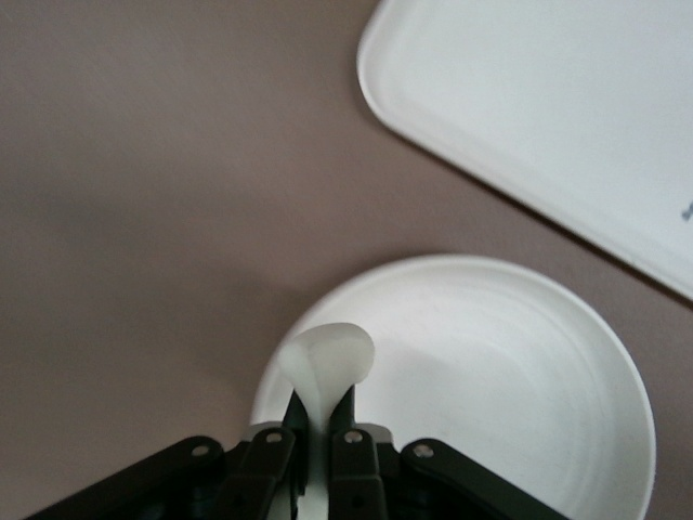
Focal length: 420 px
Give the depth of point (662, 206) relative to the camera. Roughly is fine. Write numbers in words.

Twenty-one centimetres

What's the distance from my viewpoint to point (480, 200)? Roughly is fine. Write numbers in words.

Twenty-two centimetres

Point (465, 75) — depth? Roughly is fine. Write numbers in words.

Twenty-one centimetres

